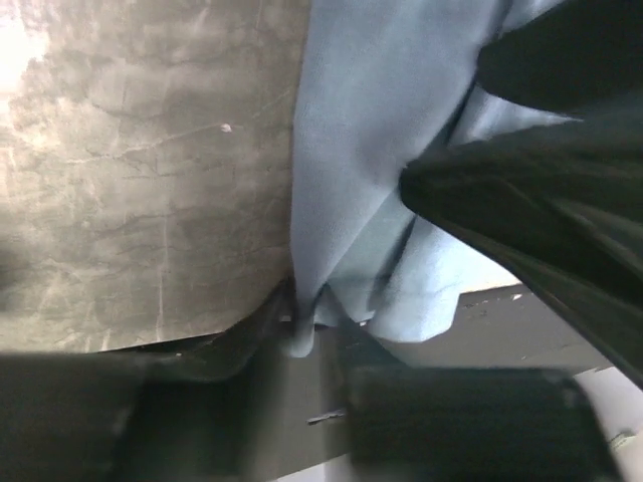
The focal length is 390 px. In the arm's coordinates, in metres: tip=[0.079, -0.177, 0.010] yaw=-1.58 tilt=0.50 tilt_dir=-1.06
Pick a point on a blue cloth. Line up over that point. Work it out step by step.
Blue cloth: at (389, 69)
Going straight down, the gripper lands at: (304, 290)
Offset right in the picture ≈ 0.024 m
Offset up in the picture ≈ 0.077 m
Picture right, in the arm's axes = (cos(yaw), sin(yaw)) = (cos(-1.58), sin(-1.58)) = (-0.009, -1.000)
Picture up, in the arm's axes = (-sin(yaw), cos(yaw)) = (1.000, -0.009)
Move = offset right * picture right + offset up * picture up = 0.024 * (-0.009, -1.000) + 0.077 * (1.000, -0.009) = (0.077, -0.025) m
Goal = tip + move = (0.079, -0.177) + (0.077, -0.025) = (0.156, -0.202) m
Length of the move = sqrt(0.077^2 + (-0.025)^2) = 0.081 m
Lined up before the move (within 0.02 m)? 0.081 >= 0.02, so no
